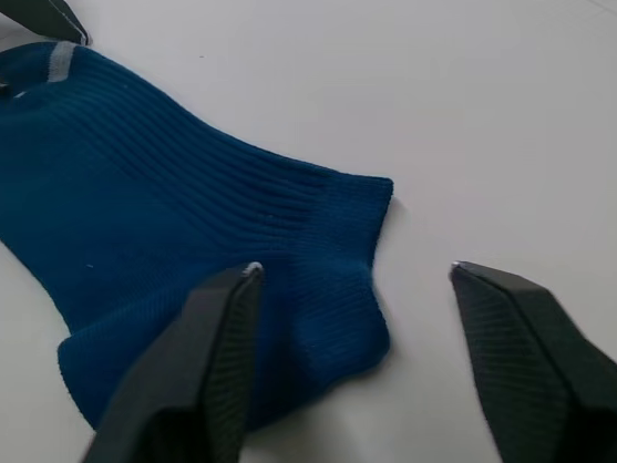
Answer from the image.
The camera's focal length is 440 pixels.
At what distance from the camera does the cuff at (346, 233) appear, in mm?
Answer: 130mm
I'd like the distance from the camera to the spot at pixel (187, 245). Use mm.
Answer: 132mm
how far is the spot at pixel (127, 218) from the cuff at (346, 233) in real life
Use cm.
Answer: 6.9cm
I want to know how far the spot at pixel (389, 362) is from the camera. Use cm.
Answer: 10.2cm
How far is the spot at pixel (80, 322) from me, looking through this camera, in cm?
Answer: 11.7cm
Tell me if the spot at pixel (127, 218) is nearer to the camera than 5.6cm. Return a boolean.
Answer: false
